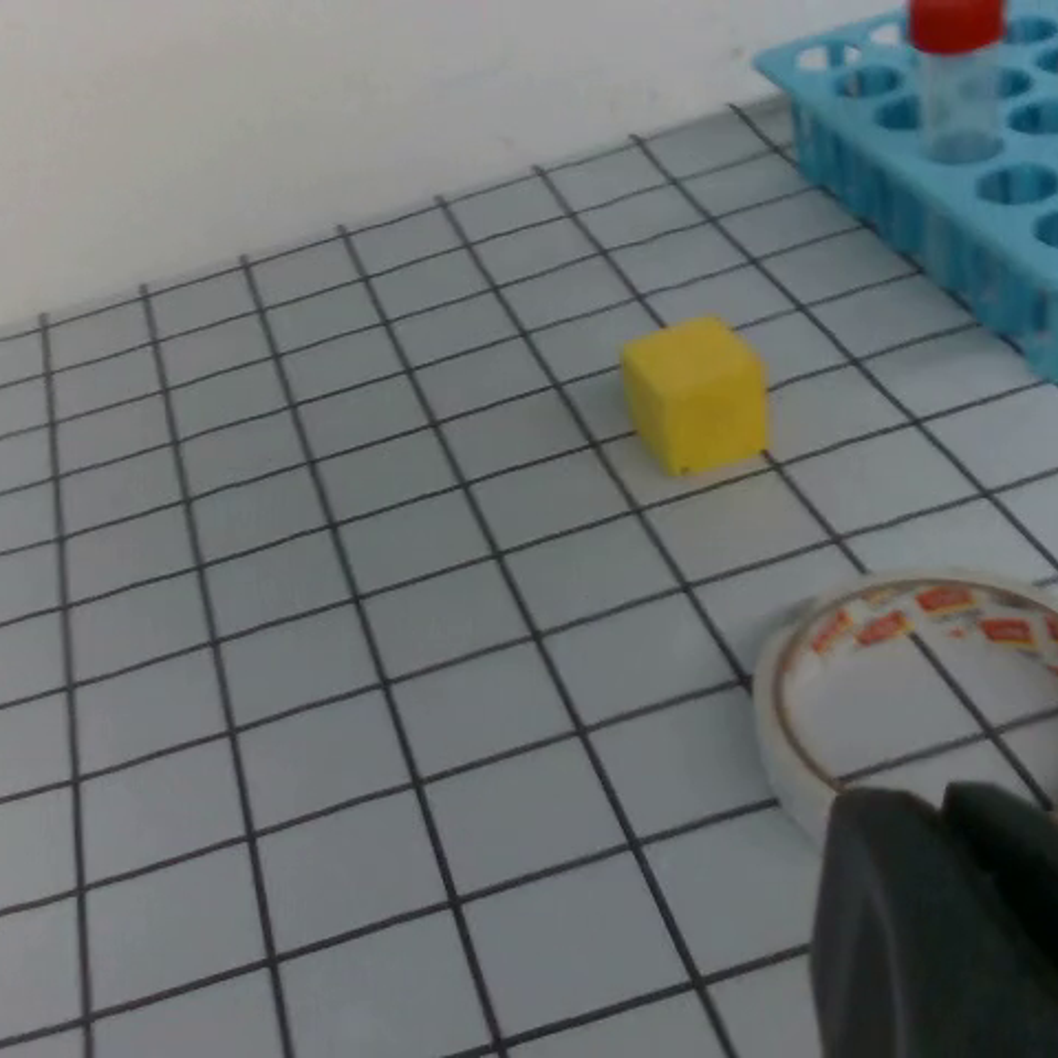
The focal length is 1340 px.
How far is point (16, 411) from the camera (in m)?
0.624
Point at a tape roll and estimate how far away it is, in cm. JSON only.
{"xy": [953, 605], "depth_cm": 39.8}
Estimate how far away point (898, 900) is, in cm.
9.2
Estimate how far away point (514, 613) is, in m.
0.450
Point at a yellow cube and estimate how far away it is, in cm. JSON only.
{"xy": [693, 380], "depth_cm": 46.4}
